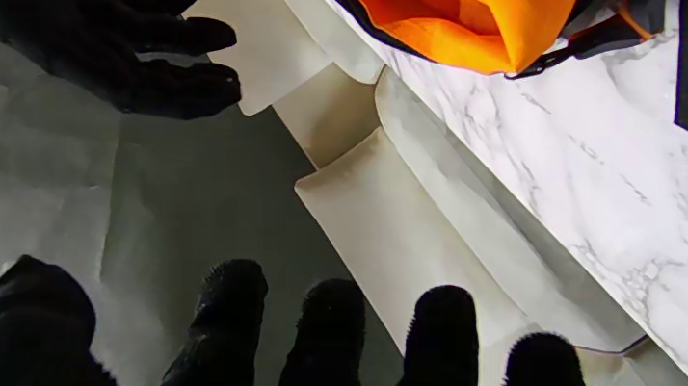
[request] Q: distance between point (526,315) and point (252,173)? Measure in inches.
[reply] 15.1 in
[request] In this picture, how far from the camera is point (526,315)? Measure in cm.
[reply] 63.0 cm
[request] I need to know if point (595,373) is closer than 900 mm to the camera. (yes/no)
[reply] yes
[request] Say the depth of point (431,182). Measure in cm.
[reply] 69.5 cm
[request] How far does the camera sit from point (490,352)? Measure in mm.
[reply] 625 mm
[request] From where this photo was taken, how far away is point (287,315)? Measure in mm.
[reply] 657 mm
